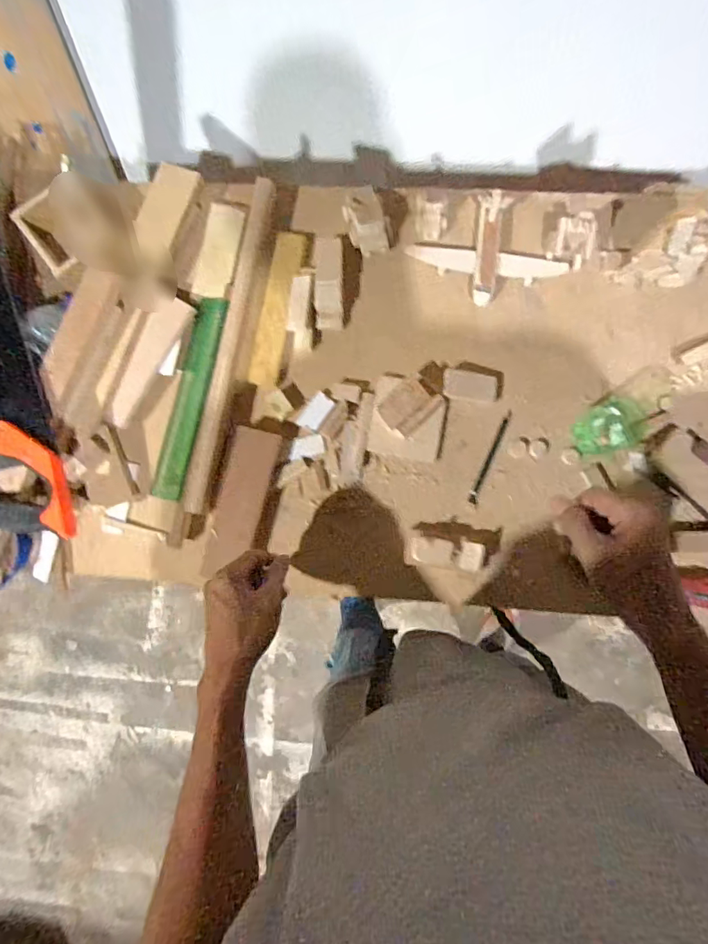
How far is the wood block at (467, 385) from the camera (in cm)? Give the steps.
Edge pixels: (443, 382), (498, 389)
Physical size ~ 6.8 cm
Apparent size = sqrt((498 - 443)**2 + (389 - 382)**2) = 55 px
Focal length ~ 480 px
Depth = focal length * physical size / apparent size = 480 * 6.8 / 55 = 59.3 cm
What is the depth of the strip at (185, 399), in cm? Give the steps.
Edge pixels: (214, 298), (164, 500)
Physical size ~ 25.9 cm
Apparent size = sqrt((214 - 164)**2 + (500 - 298)**2) = 208 px
Depth = focal length * physical size / apparent size = 480 * 25.9 / 208 = 59.8 cm
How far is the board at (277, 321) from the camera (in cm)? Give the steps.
Edge pixels: (294, 233), (259, 389)
Physical size ~ 20.6 cm
Apparent size = sqrt((294 - 259)**2 + (389 - 233)**2) = 160 px
Depth = focal length * physical size / apparent size = 480 * 20.6 / 160 = 61.8 cm
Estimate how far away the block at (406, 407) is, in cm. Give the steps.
Edge pixels: (387, 429), (429, 387)
Physical size ~ 7.2 cm
Apparent size = sqrt((429 - 387)**2 + (429 - 387)**2) = 59 px
Depth = focal length * physical size / apparent size = 480 * 7.2 / 59 = 58.6 cm
